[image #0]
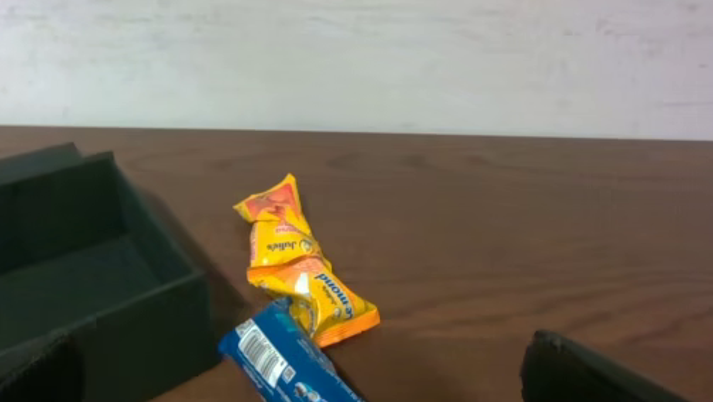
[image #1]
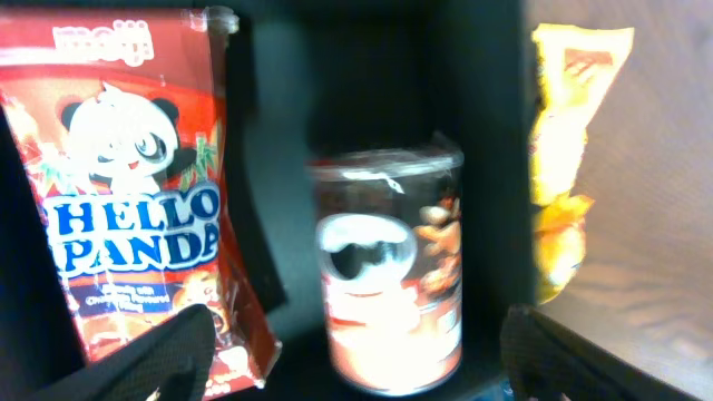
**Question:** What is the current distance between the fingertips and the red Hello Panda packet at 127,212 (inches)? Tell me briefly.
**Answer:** 3.3 inches, roughly.

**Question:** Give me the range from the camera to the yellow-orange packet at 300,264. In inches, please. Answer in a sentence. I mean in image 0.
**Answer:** The camera is 12.7 inches from the yellow-orange packet at 300,264.

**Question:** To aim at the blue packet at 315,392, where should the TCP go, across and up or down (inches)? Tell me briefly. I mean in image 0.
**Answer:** Approximately 0.4 inches right and 4.4 inches down.

